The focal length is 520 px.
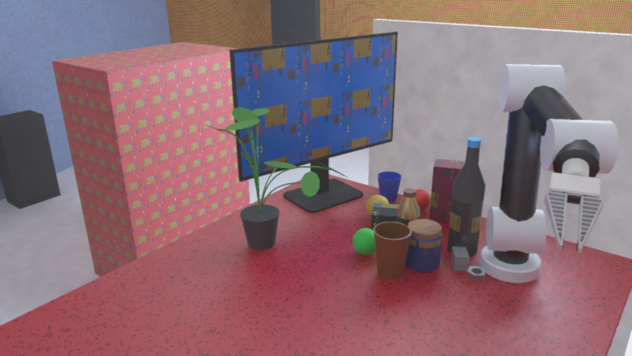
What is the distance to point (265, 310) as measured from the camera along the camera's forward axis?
1.110 m

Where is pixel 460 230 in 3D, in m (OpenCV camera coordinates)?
(0.359, 0.130, 1.277)

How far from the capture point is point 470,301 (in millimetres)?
1133

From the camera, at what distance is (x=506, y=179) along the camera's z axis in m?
1.173

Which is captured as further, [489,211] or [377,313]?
[489,211]

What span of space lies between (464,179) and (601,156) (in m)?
0.324

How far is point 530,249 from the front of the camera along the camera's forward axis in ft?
3.858

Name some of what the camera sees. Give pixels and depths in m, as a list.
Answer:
- monitor (315, 107): 1.520 m
- block (460, 258): 1.231 m
- bottle (467, 202): 1.244 m
- cup (391, 248): 1.169 m

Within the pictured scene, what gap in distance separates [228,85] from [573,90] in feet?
5.373

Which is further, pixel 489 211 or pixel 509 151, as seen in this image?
pixel 489 211

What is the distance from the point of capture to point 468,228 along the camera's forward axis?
127.0 cm

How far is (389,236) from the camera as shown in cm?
124.4

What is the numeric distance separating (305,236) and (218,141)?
1390 millimetres

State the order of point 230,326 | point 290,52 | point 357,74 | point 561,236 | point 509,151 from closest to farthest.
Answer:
point 561,236, point 230,326, point 509,151, point 290,52, point 357,74

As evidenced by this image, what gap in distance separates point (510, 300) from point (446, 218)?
0.369 m

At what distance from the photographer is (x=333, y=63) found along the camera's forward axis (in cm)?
150.9

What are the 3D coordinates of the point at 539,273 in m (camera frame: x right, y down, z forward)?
(0.527, 0.224, 1.217)

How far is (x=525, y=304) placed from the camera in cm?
112.1
